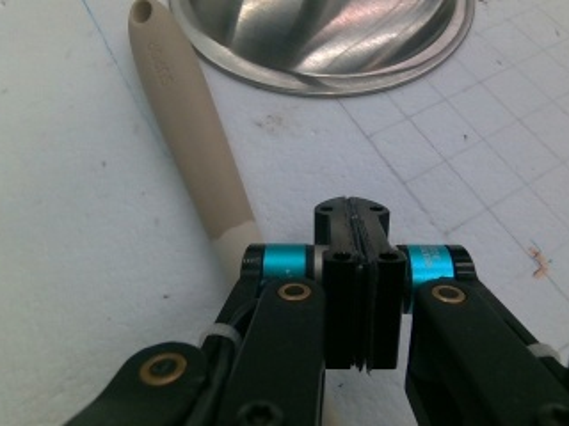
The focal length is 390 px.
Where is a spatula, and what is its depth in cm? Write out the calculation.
Position in the image: (187, 141)
Endpoints: (167, 147), (222, 125)
Size in pixels = √((222 - 167)² + (147 - 125)²) = 59 px
Real size ≈ 2.1 cm
Depth = focal length · real size / size in pixels = 390 · 2.1 / 59 = 13.9 cm
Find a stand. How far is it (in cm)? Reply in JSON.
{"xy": [326, 45], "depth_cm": 16.5}
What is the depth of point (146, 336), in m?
0.116
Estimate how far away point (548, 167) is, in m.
0.146
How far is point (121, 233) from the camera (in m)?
0.131
